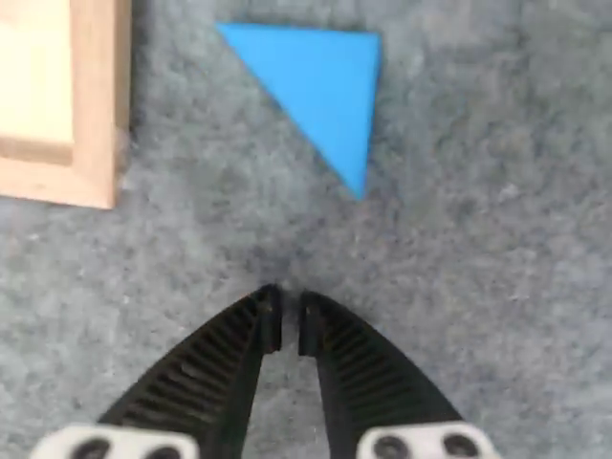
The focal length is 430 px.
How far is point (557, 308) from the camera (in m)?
0.120
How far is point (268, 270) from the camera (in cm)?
11.5
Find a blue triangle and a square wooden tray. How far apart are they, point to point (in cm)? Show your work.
Blue triangle: at (319, 74), depth ≈ 9.1 cm
Square wooden tray: at (64, 48), depth ≈ 9.5 cm
Gap across the image ≈ 5.6 cm
Depth gap = 9.5 - 9.1 = 0.4 cm
Straight-line distance = sqrt(gap across the image^2 + depth gap^2) = sqrt(5.6^2 + 0.4^2) = 5.6 cm
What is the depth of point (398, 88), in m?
0.100
